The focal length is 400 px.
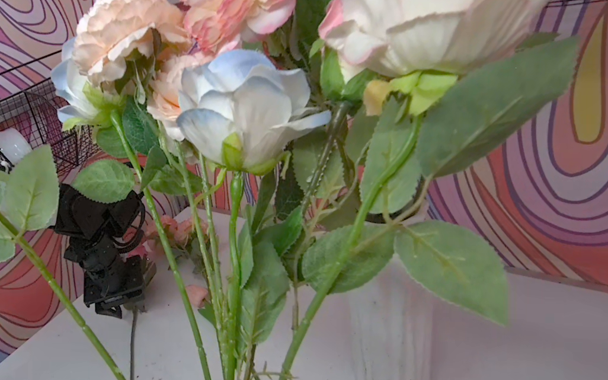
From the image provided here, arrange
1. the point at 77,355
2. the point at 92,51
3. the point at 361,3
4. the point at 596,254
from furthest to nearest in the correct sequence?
the point at 596,254 > the point at 77,355 > the point at 92,51 > the point at 361,3

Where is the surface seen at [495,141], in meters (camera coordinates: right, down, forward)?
(0.073, -0.017, 0.197)

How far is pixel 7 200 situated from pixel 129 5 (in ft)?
0.443

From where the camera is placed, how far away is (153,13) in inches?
9.11

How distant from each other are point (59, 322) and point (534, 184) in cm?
79.9

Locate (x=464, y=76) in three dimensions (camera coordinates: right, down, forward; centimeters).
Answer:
(6.1, -4.2, 19.5)

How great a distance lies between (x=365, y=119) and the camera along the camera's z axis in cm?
24.3

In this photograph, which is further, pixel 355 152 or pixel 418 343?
pixel 418 343

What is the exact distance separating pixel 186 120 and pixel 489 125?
133mm

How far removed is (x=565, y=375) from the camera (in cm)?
54.1

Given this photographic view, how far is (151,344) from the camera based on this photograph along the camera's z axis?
23.60 inches

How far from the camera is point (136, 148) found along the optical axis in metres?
0.272

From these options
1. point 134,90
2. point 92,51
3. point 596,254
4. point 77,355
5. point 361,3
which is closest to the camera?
point 361,3

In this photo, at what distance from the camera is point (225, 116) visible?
0.203 m

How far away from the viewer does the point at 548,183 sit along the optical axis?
0.667m

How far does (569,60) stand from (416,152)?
5.3 centimetres

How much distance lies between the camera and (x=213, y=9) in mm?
235

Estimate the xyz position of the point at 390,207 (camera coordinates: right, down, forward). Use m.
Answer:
(0.037, 0.009, 0.208)

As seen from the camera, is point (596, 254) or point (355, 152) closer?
point (355, 152)

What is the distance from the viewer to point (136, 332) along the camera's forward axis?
2.052ft

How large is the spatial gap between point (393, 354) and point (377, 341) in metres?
0.022

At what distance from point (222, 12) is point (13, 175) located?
6.14 inches

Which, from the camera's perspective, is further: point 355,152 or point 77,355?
point 77,355
